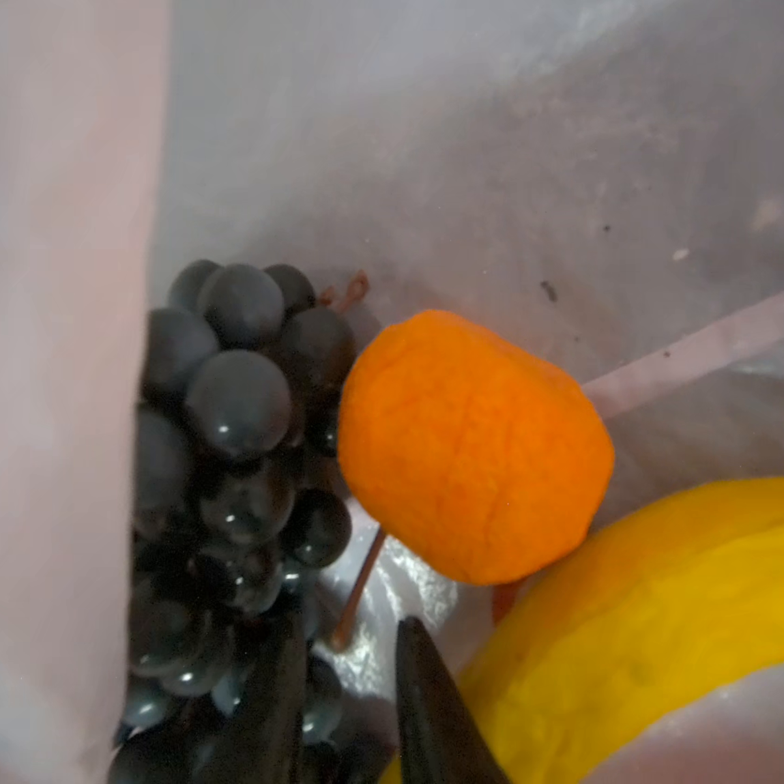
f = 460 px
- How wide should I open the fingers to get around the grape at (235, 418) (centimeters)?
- 1.7 cm
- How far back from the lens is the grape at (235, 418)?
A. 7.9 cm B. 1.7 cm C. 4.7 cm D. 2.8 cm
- A
